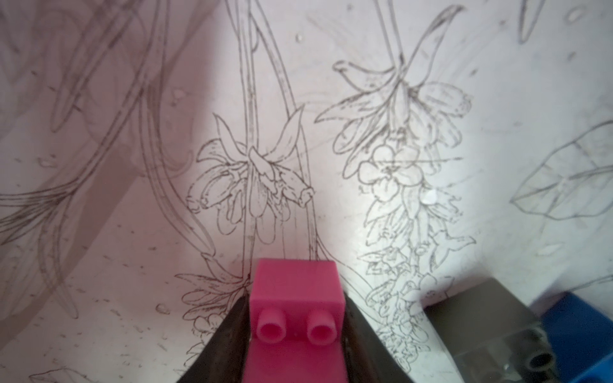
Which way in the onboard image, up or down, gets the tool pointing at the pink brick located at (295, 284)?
up
